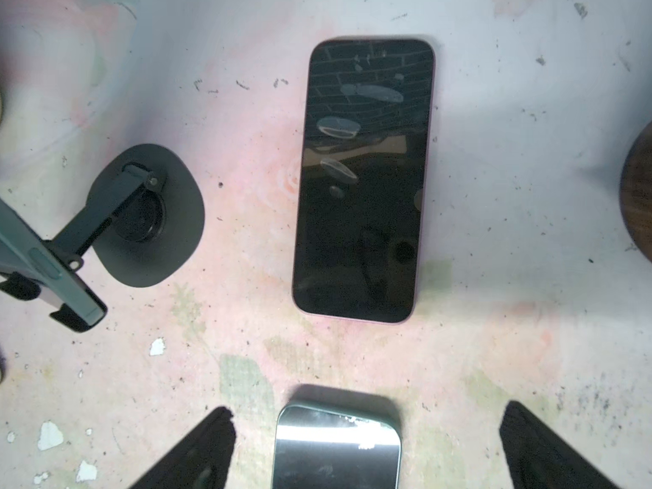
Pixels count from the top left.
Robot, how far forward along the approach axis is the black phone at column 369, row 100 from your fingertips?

Approximately 11.7 cm

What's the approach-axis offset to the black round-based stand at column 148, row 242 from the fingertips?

Approximately 10.9 cm

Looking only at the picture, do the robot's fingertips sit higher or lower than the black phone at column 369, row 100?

Lower

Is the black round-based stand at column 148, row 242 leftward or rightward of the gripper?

Left

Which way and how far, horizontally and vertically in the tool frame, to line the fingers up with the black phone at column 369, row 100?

Right 0.6 cm, up 8.7 cm

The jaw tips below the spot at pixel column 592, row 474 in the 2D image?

No

